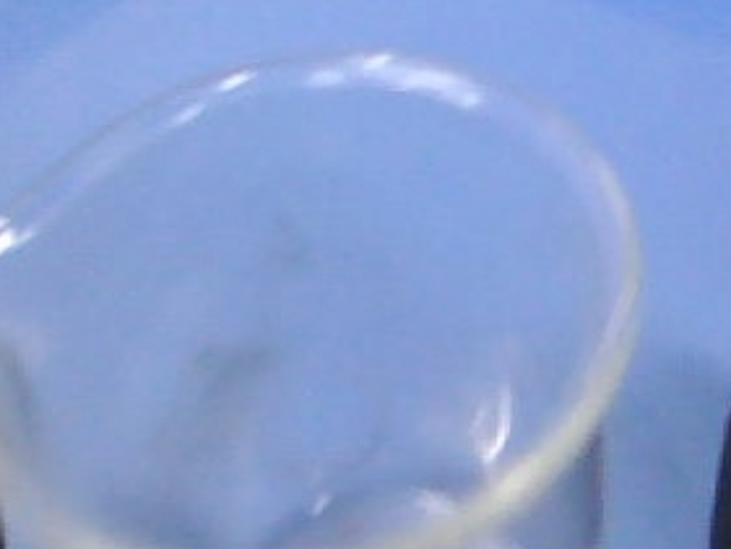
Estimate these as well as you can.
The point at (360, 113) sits 19 centimetres from the camera.
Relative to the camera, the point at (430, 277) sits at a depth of 16 centimetres.
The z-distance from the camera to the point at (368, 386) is 16 centimetres.
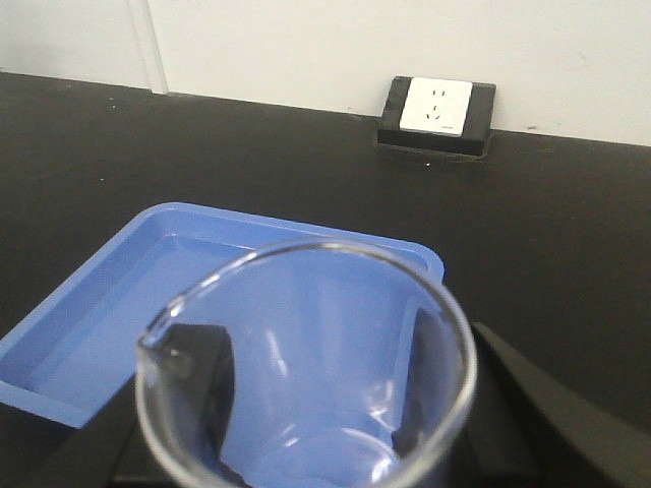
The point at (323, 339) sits 13 centimetres from the camera.
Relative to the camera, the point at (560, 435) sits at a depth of 7 centimetres.
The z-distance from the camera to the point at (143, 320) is 46 centimetres.
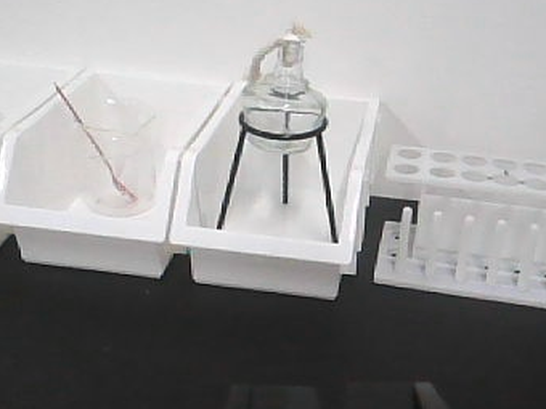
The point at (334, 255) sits 64 centimetres from the camera.
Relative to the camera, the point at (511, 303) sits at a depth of 69 centimetres.
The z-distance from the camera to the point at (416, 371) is 61 centimetres.
